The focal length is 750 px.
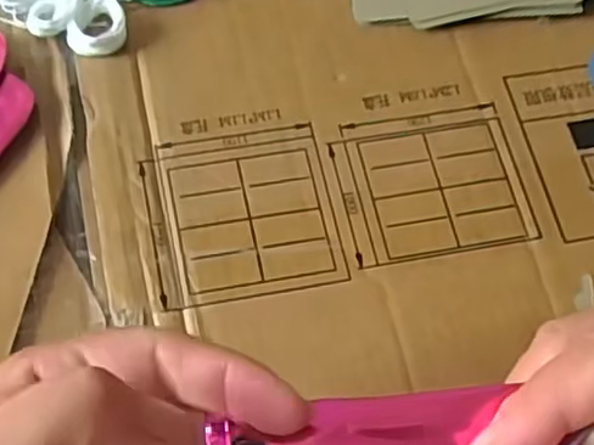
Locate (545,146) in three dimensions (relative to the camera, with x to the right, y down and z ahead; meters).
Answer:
(0.117, -0.035, 0.368)

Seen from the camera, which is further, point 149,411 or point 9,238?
point 9,238

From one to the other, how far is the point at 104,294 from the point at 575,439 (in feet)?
0.665

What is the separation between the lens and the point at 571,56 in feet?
1.284

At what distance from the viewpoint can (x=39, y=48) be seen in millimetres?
376

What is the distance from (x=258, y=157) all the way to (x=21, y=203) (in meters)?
0.109

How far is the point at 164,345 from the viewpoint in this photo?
198mm

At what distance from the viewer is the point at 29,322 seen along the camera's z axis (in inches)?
12.01

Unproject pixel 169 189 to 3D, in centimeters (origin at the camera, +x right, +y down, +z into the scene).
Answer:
(-5.8, -1.5, 34.0)

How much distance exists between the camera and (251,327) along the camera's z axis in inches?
12.37

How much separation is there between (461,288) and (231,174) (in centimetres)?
11.5

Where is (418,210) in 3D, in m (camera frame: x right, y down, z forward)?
(0.055, -0.005, 0.347)

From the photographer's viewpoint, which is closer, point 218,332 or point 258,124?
point 218,332

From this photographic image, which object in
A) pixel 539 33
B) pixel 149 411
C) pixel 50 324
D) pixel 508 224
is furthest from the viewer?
pixel 539 33

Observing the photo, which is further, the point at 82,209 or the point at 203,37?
the point at 203,37

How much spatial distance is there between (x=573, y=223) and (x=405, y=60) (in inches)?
4.44

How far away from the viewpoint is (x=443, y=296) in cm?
33.0

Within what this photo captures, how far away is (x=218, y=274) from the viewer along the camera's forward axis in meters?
0.323

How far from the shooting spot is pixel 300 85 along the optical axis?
371 millimetres

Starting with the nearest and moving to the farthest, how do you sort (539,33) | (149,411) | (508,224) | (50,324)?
1. (149,411)
2. (50,324)
3. (508,224)
4. (539,33)

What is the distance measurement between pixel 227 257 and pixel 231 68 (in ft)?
0.330

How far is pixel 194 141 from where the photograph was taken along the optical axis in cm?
35.1

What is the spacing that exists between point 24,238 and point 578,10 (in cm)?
29.4
